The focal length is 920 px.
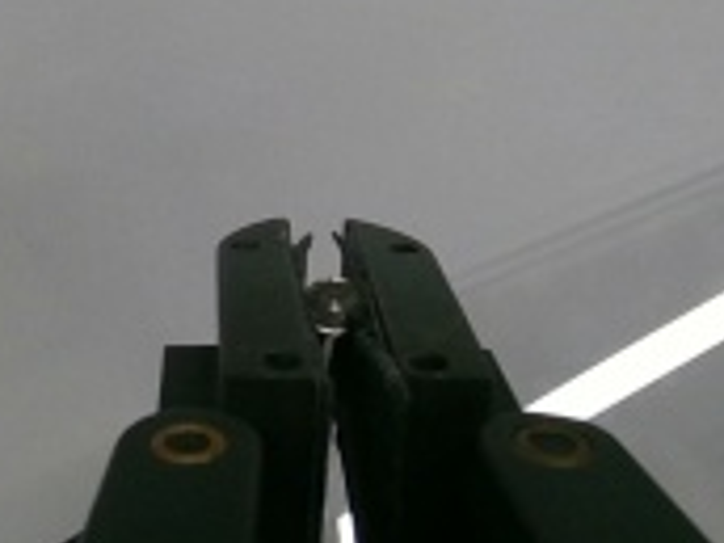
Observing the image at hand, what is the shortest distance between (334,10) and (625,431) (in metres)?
0.092

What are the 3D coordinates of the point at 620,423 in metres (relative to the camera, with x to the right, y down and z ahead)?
(0.043, 0.025, 0.163)

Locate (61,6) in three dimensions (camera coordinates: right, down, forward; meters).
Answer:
(-0.057, -0.050, 0.165)

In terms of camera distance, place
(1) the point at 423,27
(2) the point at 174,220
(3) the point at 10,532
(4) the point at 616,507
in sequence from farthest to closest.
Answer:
1. (1) the point at 423,27
2. (2) the point at 174,220
3. (3) the point at 10,532
4. (4) the point at 616,507

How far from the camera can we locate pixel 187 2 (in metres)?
0.171

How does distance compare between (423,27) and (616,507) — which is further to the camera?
(423,27)

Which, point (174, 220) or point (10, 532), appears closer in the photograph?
point (10, 532)

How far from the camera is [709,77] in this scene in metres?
0.187

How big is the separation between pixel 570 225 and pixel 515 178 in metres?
0.013

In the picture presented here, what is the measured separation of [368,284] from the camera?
0.097 m

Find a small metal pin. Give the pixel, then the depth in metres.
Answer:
(334, 300), 0.097 metres

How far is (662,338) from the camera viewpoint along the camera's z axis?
0.553ft

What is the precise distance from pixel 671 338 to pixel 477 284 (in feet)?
0.114

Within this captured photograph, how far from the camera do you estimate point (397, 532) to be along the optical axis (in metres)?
0.080

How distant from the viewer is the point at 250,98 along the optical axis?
0.167 metres

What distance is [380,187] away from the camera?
0.548 feet

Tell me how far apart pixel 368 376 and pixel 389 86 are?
9.7 centimetres

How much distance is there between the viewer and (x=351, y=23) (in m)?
0.176
